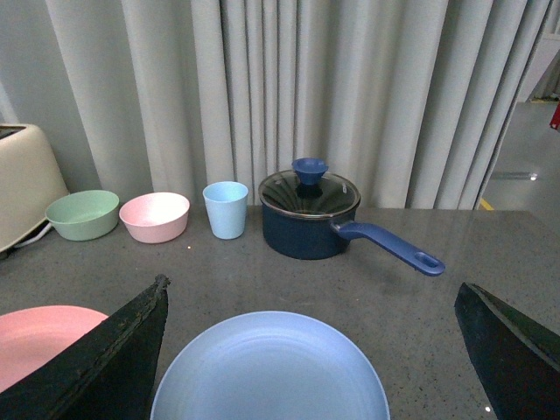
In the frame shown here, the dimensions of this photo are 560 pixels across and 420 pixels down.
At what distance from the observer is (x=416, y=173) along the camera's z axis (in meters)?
0.724

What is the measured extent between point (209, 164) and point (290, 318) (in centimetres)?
36.4

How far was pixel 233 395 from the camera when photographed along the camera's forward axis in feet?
1.192

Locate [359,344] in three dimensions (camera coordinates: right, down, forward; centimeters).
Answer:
(9.8, 16.2, 43.1)

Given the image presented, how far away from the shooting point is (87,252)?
0.580 metres

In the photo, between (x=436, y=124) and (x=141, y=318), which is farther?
(x=436, y=124)

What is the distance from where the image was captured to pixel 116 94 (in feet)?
2.081

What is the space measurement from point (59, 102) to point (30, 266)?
0.303m

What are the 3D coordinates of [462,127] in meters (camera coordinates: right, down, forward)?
(0.342, -0.163, 0.650)

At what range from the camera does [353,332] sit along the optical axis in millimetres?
447

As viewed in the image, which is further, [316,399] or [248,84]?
[248,84]

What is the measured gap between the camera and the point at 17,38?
57.4cm

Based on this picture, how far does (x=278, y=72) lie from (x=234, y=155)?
0.175 metres

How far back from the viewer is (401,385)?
38.2 centimetres

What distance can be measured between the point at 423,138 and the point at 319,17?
0.301m

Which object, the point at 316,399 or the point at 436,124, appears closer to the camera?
the point at 316,399

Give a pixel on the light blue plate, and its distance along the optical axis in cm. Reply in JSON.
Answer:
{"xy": [270, 373], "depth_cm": 38.6}

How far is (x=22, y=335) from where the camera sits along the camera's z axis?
39.7 centimetres
